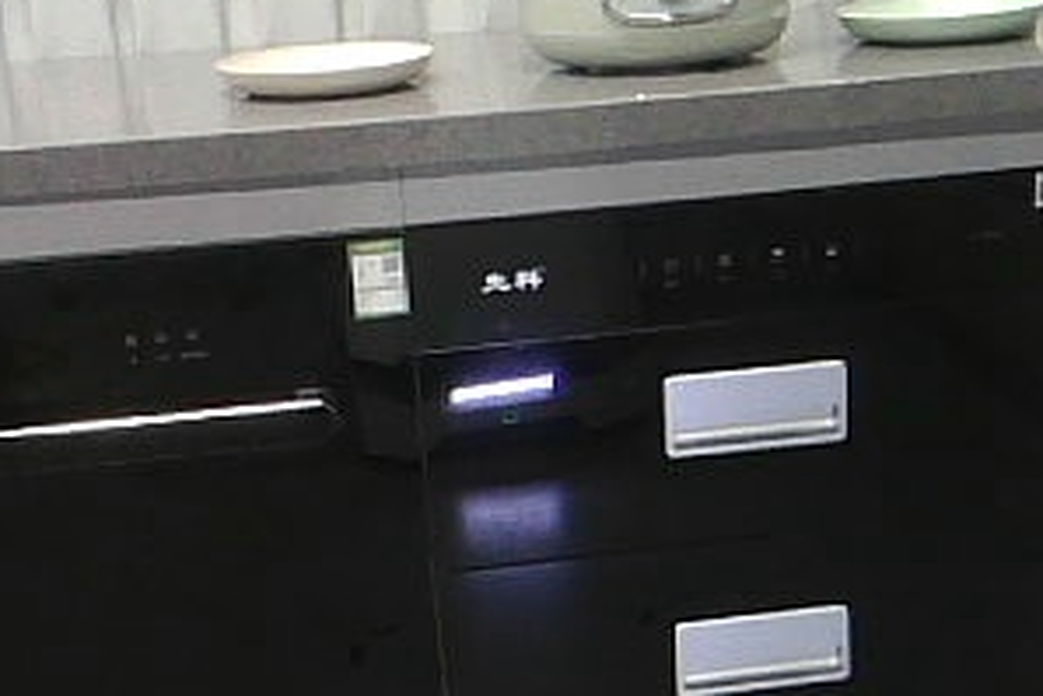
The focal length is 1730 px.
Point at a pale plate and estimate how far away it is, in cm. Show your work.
Location: (971, 15)
Endpoints: (841, 19), (1034, 19)
Size in pixels = 1034 - 841 = 193 px
Physical size ≈ 17.2 cm
Depth = focal length × physical size / size in pixels = 1730 × 17.2 / 193 = 154.2 cm
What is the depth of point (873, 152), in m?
1.44
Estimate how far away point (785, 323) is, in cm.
148.1
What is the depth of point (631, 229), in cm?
143.6
